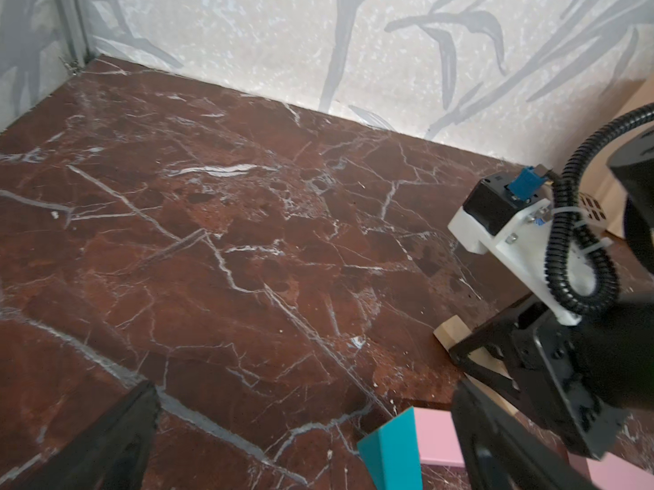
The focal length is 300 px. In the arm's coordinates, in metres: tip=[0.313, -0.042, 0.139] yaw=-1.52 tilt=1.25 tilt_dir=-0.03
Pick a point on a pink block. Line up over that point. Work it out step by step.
Pink block: at (439, 448)
Going straight down, the gripper lands at: (254, 469)
Error right in the image: about 0.123 m
Error up in the image: about 0.011 m
Image right, in the arm's axes = (cos(yaw), sin(yaw)) = (cos(-1.52), sin(-1.52)) = (0.051, -0.999)
Image up, in the arm's axes = (-sin(yaw), cos(yaw)) = (0.999, 0.051)
Move = error right * image right + error up * image up = 0.123 * (0.051, -0.999) + 0.011 * (0.999, 0.051) = (0.017, -0.122) m
Target = tip + move = (0.313, -0.042) + (0.017, -0.122) = (0.330, -0.164) m
Length of the move = sqrt(0.017^2 + (-0.122)^2) = 0.123 m
Lined up to begin with (within 0.02 m)? 0.123 >= 0.02, so no
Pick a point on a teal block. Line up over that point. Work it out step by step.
Teal block: at (388, 452)
Going straight down, the gripper lands at: (254, 469)
Error right in the image: about 0.077 m
Error up in the image: about 0.005 m
Image right, in the arm's axes = (cos(yaw), sin(yaw)) = (cos(-1.52), sin(-1.52)) = (0.051, -0.999)
Image up, in the arm's axes = (-sin(yaw), cos(yaw)) = (0.999, 0.051)
Move = error right * image right + error up * image up = 0.077 * (0.051, -0.999) + 0.005 * (0.999, 0.051) = (0.009, -0.077) m
Target = tip + move = (0.313, -0.042) + (0.009, -0.077) = (0.322, -0.119) m
Length of the move = sqrt(0.009^2 + (-0.077)^2) = 0.078 m
Lined up to begin with (within 0.02 m)? 0.078 >= 0.02, so no
